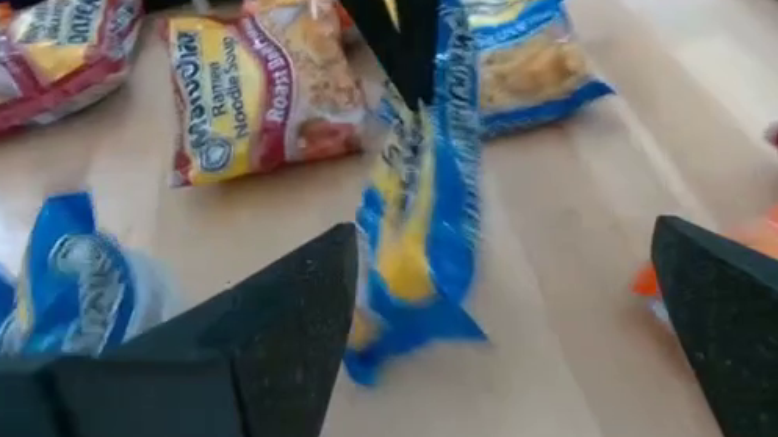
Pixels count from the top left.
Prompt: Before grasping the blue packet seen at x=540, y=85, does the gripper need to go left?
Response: nope

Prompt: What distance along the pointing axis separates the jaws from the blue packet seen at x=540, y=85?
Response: 18.8 cm

